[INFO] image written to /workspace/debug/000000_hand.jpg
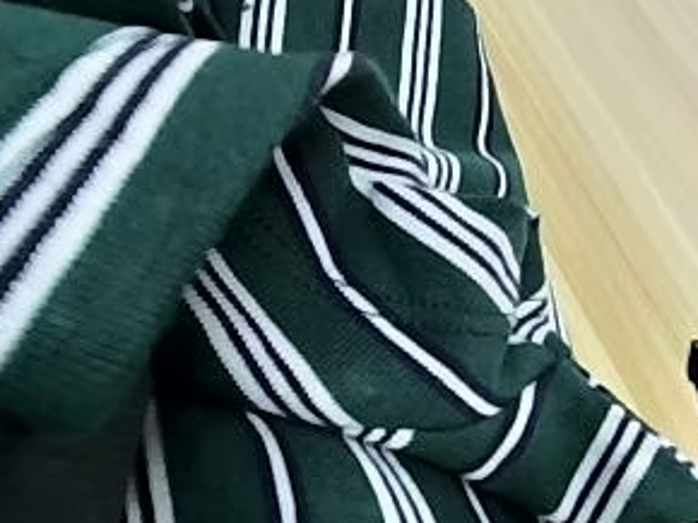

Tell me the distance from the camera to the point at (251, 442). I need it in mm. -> 118 millimetres.
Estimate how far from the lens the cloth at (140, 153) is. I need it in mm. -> 77 millimetres.
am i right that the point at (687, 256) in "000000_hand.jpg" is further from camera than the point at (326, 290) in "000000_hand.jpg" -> Yes.
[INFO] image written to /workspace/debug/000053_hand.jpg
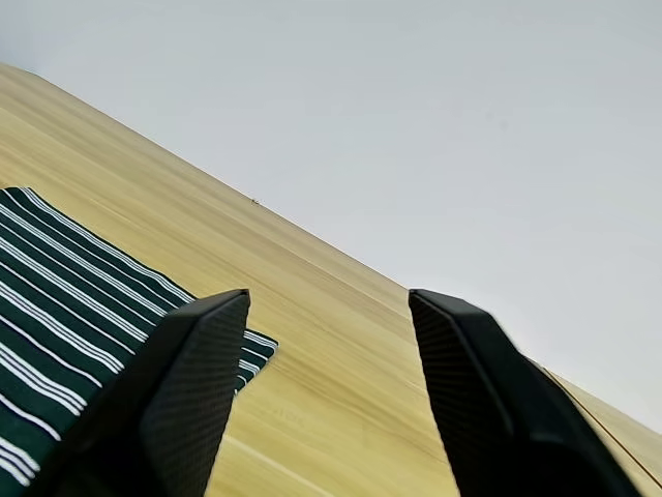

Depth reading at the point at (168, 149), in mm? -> 753 millimetres.
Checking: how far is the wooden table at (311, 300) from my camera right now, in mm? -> 443 millimetres.
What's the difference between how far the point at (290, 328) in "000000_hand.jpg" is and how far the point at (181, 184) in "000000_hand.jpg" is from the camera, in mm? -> 44 millimetres.
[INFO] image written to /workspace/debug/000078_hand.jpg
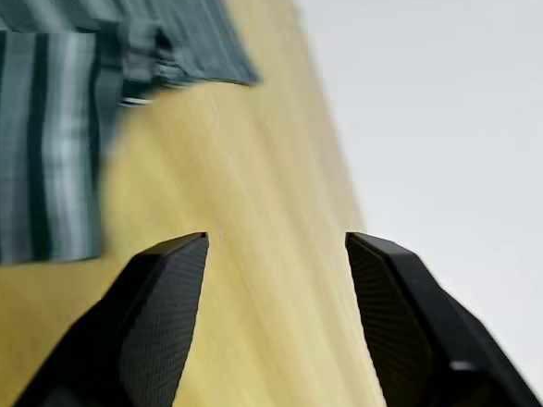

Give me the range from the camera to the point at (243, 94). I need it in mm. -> 342 millimetres.
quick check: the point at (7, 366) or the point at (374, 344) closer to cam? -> The point at (374, 344).
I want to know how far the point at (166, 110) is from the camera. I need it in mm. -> 216 millimetres.
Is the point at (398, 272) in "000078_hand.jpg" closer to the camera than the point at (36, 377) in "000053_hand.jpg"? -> Yes.
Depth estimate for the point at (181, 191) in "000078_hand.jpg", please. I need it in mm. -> 206 millimetres.
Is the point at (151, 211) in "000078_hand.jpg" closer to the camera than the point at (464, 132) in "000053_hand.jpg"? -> Yes.
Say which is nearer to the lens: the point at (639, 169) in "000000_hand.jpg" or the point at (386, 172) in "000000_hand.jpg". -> The point at (386, 172) in "000000_hand.jpg".
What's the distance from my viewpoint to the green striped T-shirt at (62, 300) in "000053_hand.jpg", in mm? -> 230 millimetres.
